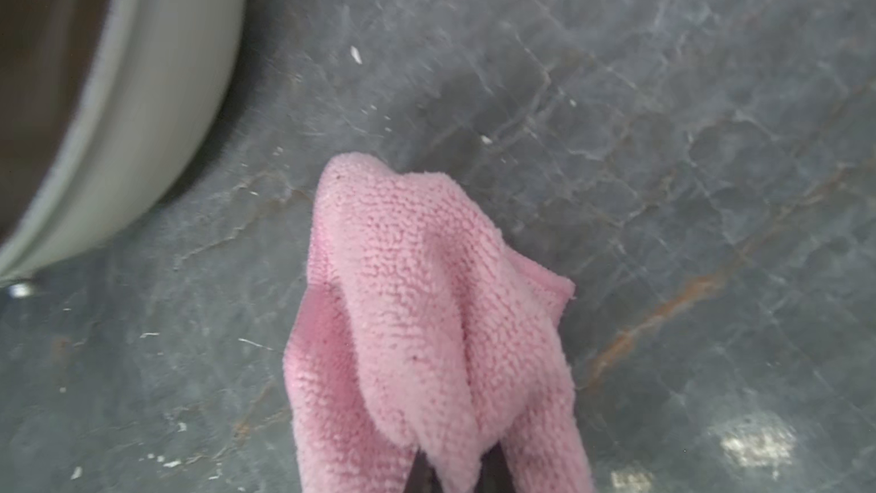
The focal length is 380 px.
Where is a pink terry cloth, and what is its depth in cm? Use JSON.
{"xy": [426, 360], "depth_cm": 7.9}
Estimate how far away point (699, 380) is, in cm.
13.6
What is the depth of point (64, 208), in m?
0.14
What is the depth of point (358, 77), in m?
0.19
